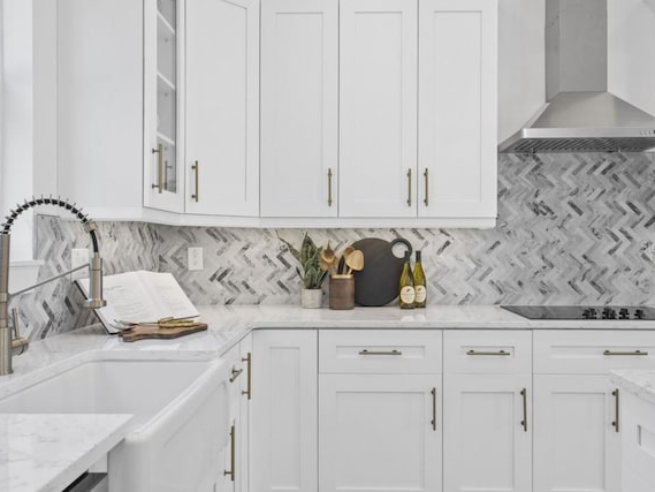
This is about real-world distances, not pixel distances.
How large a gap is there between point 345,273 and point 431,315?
492 millimetres

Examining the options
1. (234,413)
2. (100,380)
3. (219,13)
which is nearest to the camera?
(100,380)

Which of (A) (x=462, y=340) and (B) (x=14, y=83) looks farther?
(A) (x=462, y=340)

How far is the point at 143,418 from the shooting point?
5.25 ft

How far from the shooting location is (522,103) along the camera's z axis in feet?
9.79

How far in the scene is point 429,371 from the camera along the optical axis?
2.42 m

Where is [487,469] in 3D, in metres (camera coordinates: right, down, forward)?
(0.68, 0.95, 2.41)

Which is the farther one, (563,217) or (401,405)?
(563,217)

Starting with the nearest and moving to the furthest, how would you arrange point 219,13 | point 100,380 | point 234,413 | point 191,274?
point 100,380
point 234,413
point 219,13
point 191,274

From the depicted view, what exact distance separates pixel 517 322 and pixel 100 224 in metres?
1.80

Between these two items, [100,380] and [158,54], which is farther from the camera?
[158,54]

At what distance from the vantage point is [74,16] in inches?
81.7

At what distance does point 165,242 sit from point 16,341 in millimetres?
1598

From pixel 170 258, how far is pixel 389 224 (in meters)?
1.20

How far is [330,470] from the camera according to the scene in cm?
245

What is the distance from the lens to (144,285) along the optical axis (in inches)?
90.3

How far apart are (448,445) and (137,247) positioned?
5.55 feet

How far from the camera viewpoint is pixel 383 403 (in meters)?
2.43

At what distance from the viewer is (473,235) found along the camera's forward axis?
120 inches

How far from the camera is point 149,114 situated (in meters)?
2.11

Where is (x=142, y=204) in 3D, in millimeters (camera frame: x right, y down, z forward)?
(-675, -151, 2089)

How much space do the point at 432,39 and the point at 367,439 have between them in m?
1.85

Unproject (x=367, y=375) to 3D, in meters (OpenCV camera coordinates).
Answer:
(0.17, 0.55, 2.44)
